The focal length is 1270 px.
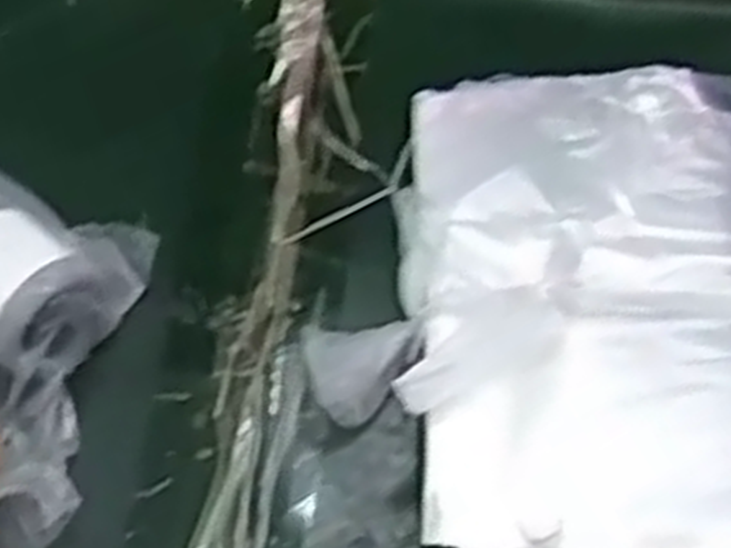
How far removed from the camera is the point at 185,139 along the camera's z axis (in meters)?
0.63

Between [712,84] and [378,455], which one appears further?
[712,84]

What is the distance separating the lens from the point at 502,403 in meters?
0.51

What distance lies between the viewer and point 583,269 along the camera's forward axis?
0.54m

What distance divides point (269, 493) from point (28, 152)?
223mm

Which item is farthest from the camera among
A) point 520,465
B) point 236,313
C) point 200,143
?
point 200,143

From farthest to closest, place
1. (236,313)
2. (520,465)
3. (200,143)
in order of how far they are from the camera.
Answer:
(200,143)
(236,313)
(520,465)

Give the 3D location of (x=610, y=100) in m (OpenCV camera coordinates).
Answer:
(0.112, -0.079, 0.599)

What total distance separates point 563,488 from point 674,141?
0.600 ft

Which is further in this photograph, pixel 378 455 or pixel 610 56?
pixel 610 56

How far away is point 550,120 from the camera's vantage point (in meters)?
0.59

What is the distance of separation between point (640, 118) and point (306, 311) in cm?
17.5

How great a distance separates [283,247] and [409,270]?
7.8cm

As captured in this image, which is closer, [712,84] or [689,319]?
[689,319]

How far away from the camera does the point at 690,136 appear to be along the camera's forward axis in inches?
23.01

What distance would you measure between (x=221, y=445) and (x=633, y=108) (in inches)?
9.61

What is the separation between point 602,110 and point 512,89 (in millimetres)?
42

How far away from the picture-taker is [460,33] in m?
0.64

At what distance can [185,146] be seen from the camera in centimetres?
62.8

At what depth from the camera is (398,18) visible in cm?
64.8

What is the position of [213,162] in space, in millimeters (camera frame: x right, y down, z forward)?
(-75, -55, 627)

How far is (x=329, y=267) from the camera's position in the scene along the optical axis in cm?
58.7

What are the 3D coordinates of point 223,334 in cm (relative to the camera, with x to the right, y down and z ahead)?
(-6.4, 2.7, 56.7)
